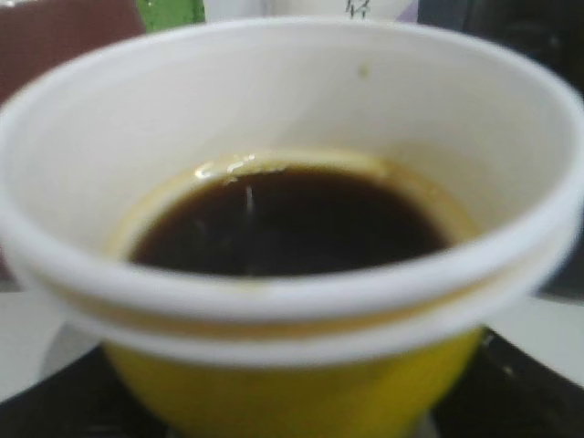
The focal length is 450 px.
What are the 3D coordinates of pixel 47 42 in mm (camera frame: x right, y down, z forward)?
(-57, -38, 105)

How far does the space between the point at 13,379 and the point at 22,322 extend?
0.019 m

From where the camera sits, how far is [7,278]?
0.460ft

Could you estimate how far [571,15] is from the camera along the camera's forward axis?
3.83 inches

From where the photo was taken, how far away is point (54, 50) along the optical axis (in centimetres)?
10.7

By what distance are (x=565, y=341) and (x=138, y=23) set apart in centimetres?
14.7

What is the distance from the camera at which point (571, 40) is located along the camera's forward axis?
0.099 m

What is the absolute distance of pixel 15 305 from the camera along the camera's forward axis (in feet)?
0.447

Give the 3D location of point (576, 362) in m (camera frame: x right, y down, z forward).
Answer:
(0.072, 0.040, 0.115)

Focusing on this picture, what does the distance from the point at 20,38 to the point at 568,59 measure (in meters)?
0.123

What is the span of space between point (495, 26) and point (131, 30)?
0.322 ft

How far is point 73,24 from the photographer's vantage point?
10.9cm

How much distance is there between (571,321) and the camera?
126 millimetres

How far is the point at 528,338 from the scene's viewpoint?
0.121 meters

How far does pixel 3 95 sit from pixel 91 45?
0.024 meters

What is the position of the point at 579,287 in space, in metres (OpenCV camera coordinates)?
(0.081, 0.024, 0.128)

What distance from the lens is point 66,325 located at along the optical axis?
129 mm
